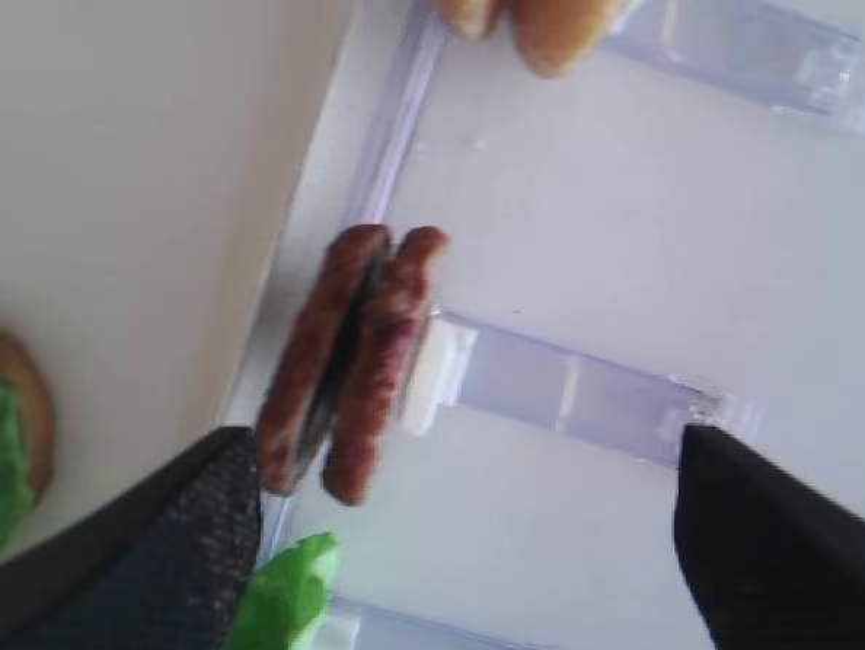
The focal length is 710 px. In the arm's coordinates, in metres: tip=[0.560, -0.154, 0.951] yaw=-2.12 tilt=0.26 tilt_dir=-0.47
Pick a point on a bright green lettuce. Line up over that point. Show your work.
Bright green lettuce: pixel (18, 499)
Going straight down, the gripper lands at: (473, 341)
Error right in the picture ≈ -0.167 m
Error up in the picture ≈ -0.058 m
Picture right, in the arm's axes = (cos(yaw), sin(yaw)) = (cos(-2.12), sin(-2.12)) = (-0.522, -0.853)
Picture up, in the arm's axes = (-sin(yaw), cos(yaw)) = (0.853, -0.522)
Move = error right · picture right + error up · picture up = -0.167 · (-0.522, -0.853) + (-0.058) · (0.853, -0.522) = (0.038, 0.173) m
Target = tip + move = (0.560, -0.154) + (0.038, 0.173) = (0.598, 0.019) m
Distance to move = √(0.038² + 0.173²) = 0.177 m
Already lined up (within 0.02 m)? 0.177 ≥ 0.02, so no
